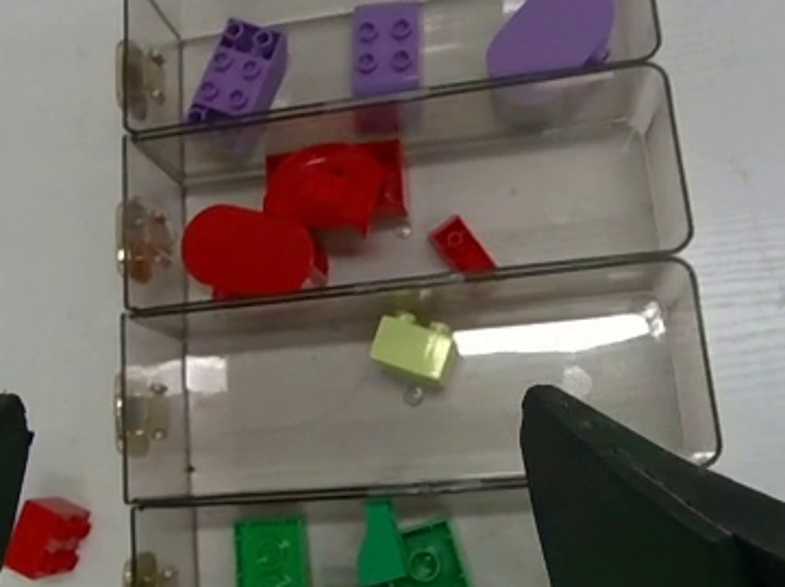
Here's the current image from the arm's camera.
If the photo were flipped upside down, which of the gold latch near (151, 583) or the yellow-green lego near (416, 351) would end up nearer the top edge? the gold latch
Which side of the yellow-green lego near (416, 351), right or left in the camera view, faces away from the gold latch? right
If someone behind the camera can't find the yellow-green lego near (416, 351), should I say check to the right or left of the gold latch? right
To close up the packing gap between the gripper and the small red lego near (53, 525), which direction should the small red lego near (53, 525) be pushed, as seen from the camera, left or right? right
